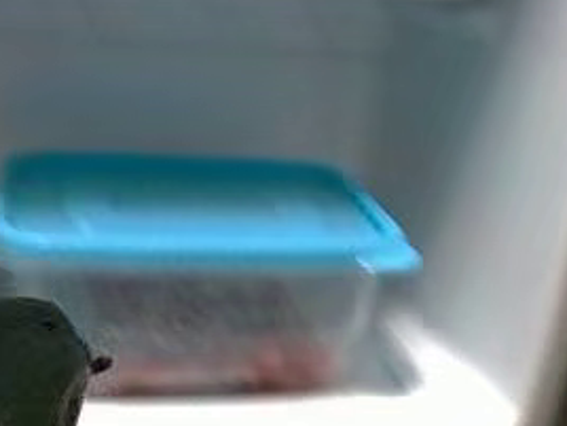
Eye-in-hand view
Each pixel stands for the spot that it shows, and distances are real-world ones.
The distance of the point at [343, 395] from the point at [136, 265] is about 12.6 cm.
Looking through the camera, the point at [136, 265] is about 36.2 cm away.
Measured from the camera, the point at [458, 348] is 44.2 cm away.
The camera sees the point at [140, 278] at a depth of 36.5 cm.
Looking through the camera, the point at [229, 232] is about 39.0 cm away.
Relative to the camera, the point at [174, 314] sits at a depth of 37.8 cm.
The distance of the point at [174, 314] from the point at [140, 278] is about 2.5 cm.
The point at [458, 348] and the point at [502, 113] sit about 12.2 cm from each other.
